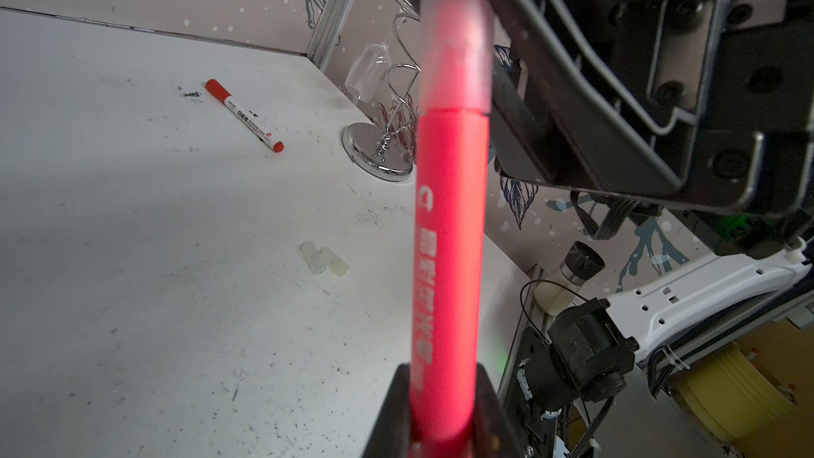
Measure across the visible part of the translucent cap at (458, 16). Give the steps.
True size ≈ 1.3 cm
Edge pixels: (421, 16), (492, 16)
Size in the image = 492 − 421 = 71 px
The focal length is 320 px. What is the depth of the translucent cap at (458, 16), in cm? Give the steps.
Depth = focal length × true size / size in the image = 320 × 1.3 / 71 = 5.9 cm
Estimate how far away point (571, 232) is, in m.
0.665
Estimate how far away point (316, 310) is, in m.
0.337
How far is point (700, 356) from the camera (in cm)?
60.1
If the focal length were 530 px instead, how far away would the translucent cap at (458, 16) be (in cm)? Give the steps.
Depth = focal length × true size / size in the image = 530 × 1.3 / 71 = 9.7 cm
